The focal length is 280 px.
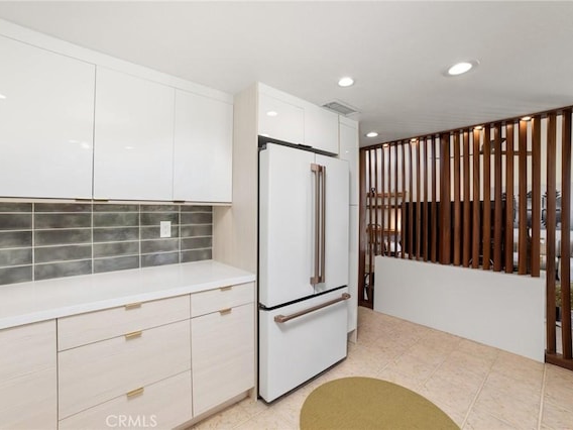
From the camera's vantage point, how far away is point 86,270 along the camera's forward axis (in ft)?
6.25

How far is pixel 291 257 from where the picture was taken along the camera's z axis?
2.11 metres

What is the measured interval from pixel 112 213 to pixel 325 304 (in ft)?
6.03

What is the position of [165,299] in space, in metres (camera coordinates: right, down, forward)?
(-0.72, 0.50, 1.62)

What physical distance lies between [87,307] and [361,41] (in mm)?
2055

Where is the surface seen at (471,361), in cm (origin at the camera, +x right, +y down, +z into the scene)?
(177, 141, 274)

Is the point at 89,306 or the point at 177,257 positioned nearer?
the point at 89,306

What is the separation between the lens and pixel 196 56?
171cm

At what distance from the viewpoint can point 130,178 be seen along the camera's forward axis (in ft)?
5.82

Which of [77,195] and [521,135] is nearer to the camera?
[77,195]

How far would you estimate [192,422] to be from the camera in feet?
5.89

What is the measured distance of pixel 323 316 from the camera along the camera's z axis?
2374 mm

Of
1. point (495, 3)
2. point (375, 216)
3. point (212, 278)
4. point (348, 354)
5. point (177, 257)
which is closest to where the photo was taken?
point (495, 3)

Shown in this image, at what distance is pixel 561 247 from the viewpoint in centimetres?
269

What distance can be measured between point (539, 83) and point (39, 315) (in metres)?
3.46

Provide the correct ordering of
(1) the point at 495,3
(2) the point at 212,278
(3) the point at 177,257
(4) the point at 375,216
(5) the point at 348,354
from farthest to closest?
(4) the point at 375,216, (5) the point at 348,354, (3) the point at 177,257, (2) the point at 212,278, (1) the point at 495,3

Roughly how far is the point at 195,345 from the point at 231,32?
6.14ft

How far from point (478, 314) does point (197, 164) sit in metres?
3.34

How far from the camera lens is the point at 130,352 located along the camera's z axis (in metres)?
1.49

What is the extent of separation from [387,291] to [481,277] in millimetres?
1128

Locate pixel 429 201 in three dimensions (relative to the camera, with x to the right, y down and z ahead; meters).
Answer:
(1.83, -0.18, 3.64)

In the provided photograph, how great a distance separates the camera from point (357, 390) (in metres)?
2.24

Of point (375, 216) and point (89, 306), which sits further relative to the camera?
point (375, 216)
